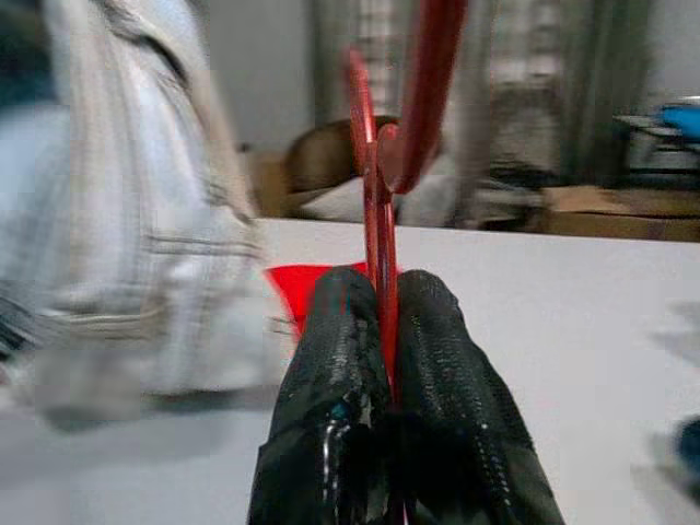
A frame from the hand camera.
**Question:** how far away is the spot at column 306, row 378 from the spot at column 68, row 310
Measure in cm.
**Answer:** Roughly 18.0cm

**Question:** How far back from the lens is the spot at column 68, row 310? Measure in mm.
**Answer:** Roughly 196mm

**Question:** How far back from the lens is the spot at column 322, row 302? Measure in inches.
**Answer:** Roughly 3.0in

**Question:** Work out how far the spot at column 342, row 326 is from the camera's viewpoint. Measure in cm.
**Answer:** Roughly 6.9cm

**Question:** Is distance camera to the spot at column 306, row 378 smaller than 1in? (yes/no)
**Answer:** No

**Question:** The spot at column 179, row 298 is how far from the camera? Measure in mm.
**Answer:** Roughly 219mm

